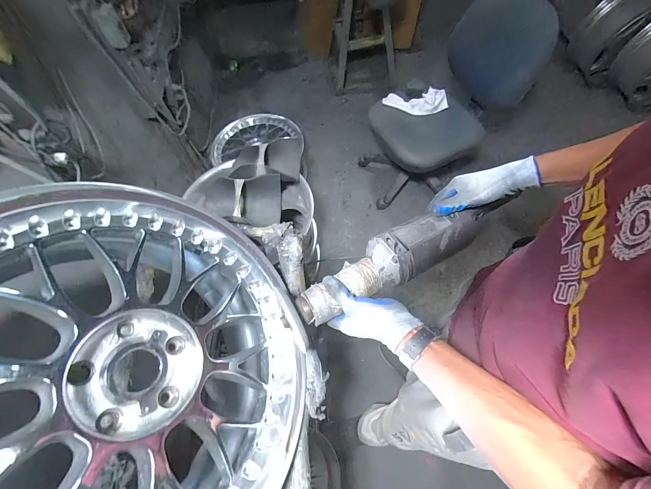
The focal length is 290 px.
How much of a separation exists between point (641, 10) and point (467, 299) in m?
1.919

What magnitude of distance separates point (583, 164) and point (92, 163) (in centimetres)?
107.7

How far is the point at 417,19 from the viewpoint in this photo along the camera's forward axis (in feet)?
5.561

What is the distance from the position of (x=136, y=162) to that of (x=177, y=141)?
0.690 feet

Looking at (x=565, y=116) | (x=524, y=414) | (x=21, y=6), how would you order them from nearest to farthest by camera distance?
(x=524, y=414)
(x=21, y=6)
(x=565, y=116)

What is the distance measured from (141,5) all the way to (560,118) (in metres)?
2.305

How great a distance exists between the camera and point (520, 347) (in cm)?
30.7

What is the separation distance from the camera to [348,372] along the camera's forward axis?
1182 mm

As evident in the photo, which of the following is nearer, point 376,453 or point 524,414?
point 524,414

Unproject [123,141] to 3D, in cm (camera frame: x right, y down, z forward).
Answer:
(-71.6, -36.5, 101.4)

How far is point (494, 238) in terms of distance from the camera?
4.436ft

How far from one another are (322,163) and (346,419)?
122.3 centimetres

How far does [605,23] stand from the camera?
1452mm

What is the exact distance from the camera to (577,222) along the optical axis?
27.0 centimetres

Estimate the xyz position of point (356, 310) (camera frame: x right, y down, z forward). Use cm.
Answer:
(4.6, 9.9, 43.0)

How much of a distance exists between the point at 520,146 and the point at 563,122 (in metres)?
0.248

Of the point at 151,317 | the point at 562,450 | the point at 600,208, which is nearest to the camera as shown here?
the point at 600,208

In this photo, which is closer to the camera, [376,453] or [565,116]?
[376,453]

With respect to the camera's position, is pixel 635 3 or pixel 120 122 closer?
pixel 120 122

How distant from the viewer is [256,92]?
68.74 inches

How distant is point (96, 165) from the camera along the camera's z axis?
795 millimetres

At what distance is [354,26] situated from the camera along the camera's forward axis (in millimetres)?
1572

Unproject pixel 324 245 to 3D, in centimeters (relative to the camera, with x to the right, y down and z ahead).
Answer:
(-0.4, 0.4, 137.2)
